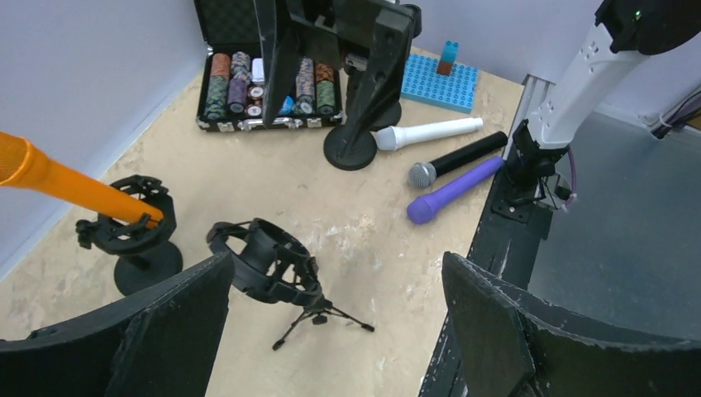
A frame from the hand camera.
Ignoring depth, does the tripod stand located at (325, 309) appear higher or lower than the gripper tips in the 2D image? lower
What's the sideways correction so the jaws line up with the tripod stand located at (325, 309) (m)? left by 0.038 m
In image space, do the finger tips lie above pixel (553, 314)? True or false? true
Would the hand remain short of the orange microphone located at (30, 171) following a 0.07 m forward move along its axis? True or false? true
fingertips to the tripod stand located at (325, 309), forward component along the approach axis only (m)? 0.154 m
